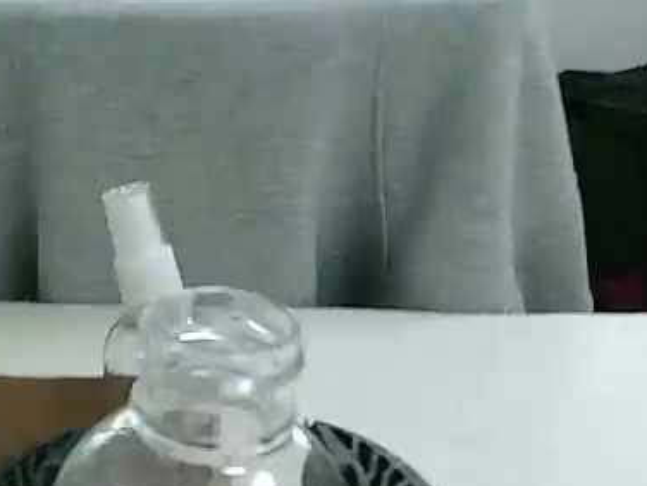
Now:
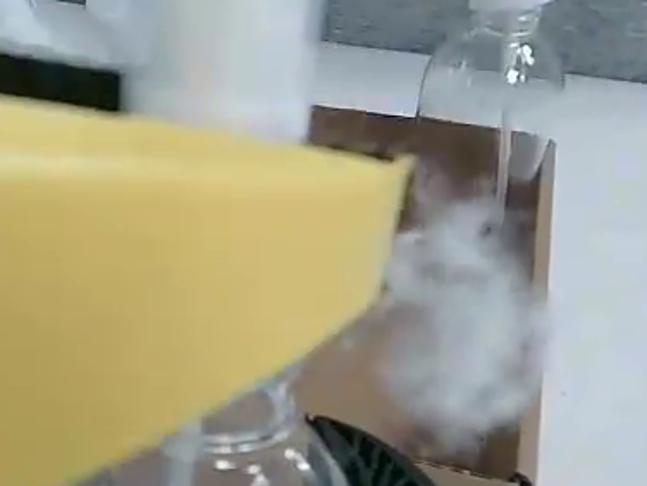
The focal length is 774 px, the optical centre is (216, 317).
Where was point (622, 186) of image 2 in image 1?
[303, 396]
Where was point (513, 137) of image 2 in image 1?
hidden
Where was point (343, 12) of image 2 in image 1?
[65, 277]
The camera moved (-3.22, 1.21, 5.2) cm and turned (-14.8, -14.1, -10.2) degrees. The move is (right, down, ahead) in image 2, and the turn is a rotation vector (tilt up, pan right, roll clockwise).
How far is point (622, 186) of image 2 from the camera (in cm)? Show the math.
Match in image 1: (303, 396)
Lens distortion: small
Without the rotation = (303, 396) rotated by (14.8, 14.1, 10.2) degrees = (508, 227)
Disparity in x = 508 - 622 = -114 px
Pixels from centre = 508 - 216 = 292 px
Depth = (focal length · move right - pixels from centre · move ahead) / disparity = (774 · (-3.22) - 292 · 5.2) / (-114) = (-2492.28 - 1518.4) / (-114) = -4010.68 / (-114) = 35.2 cm
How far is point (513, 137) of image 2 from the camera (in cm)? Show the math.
Match in image 1: hidden, so can't triangulate
Depth ≈ 24.8 cm
